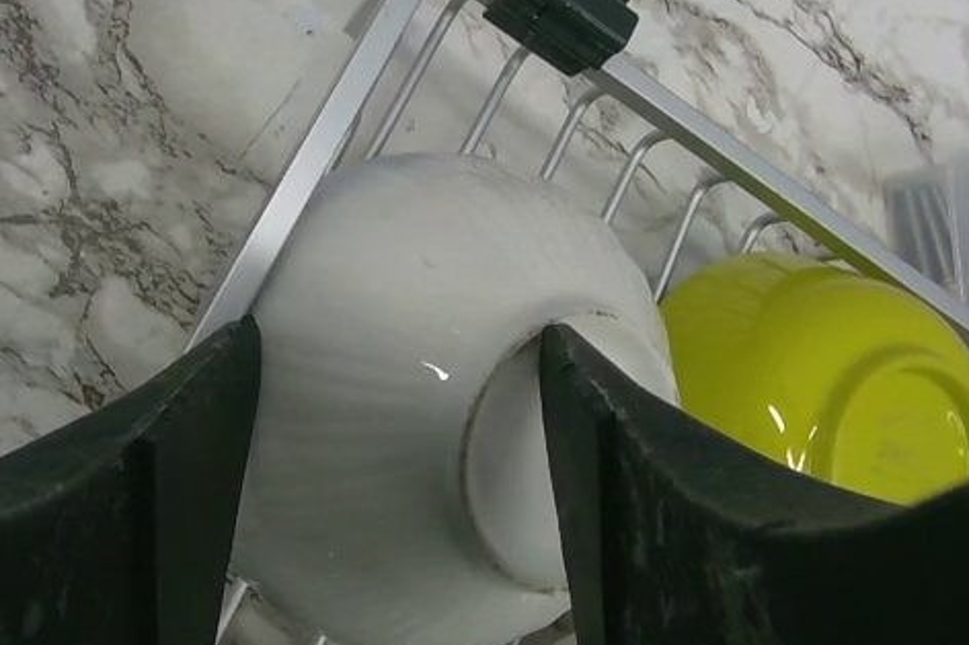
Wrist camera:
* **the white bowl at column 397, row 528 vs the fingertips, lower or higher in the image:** lower
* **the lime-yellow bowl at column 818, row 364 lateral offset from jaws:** right 4.0 inches
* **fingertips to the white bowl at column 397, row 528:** 1.3 inches
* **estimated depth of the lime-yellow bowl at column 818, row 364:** 7.8 inches
